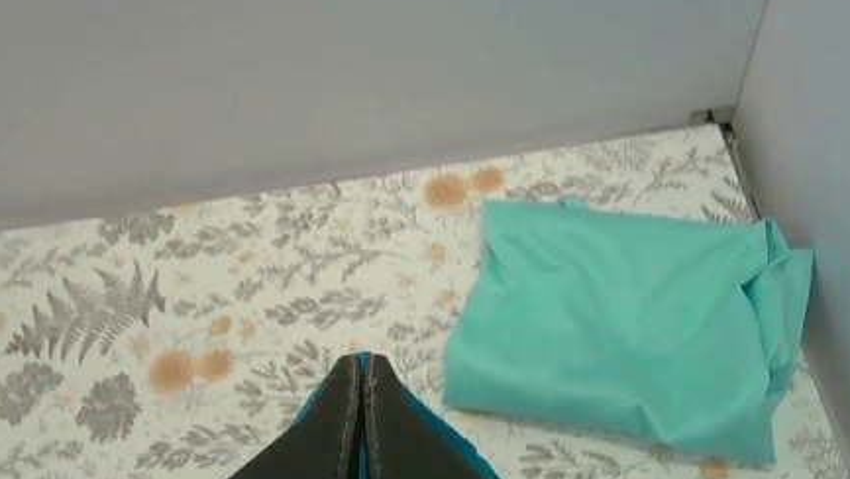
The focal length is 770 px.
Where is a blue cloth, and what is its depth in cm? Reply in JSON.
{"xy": [650, 328], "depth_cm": 56.8}
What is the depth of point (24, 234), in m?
0.78
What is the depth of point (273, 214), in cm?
73.2
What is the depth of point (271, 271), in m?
0.70
